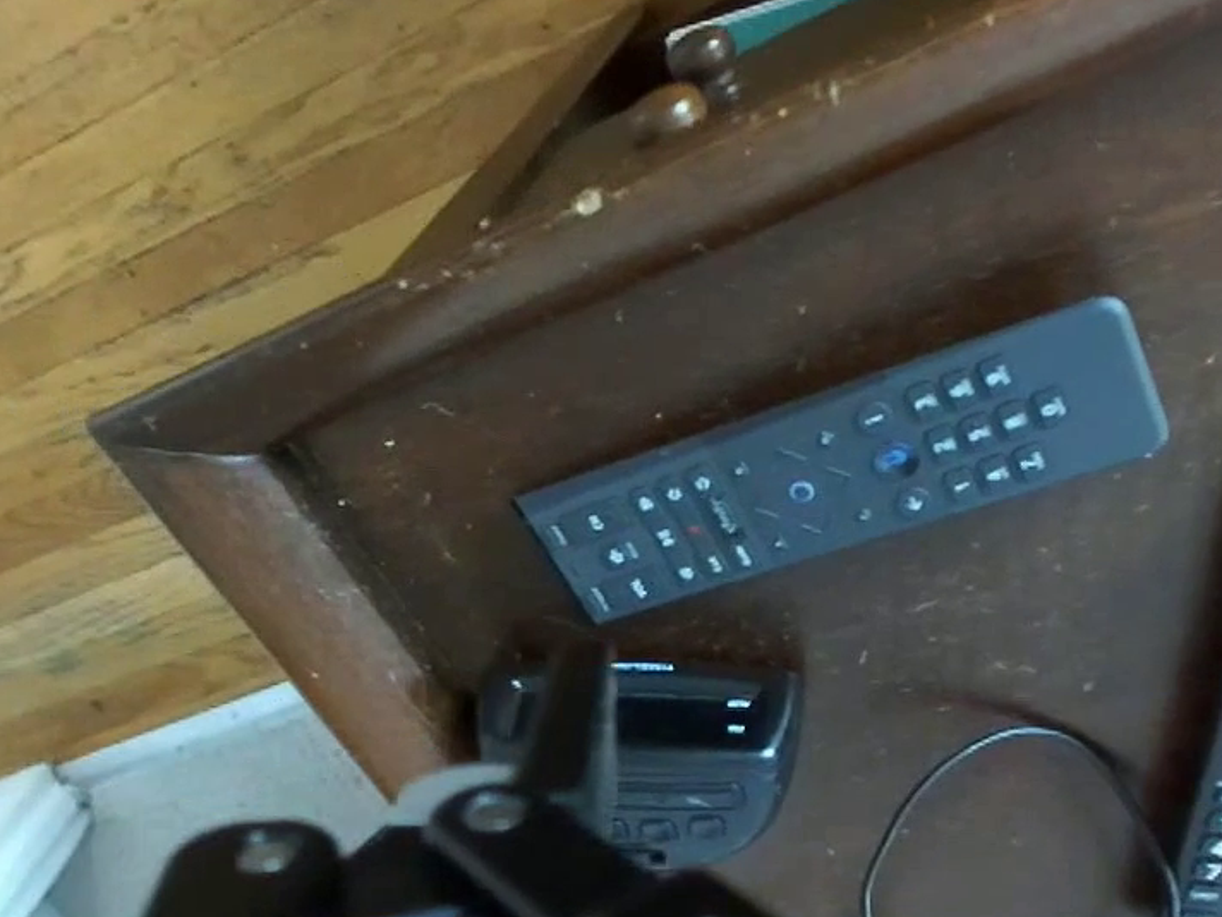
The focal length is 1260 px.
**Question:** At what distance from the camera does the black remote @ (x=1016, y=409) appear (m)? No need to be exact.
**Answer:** Close to 0.32 m.

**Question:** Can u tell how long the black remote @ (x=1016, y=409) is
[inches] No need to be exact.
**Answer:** 7 in, roughly.

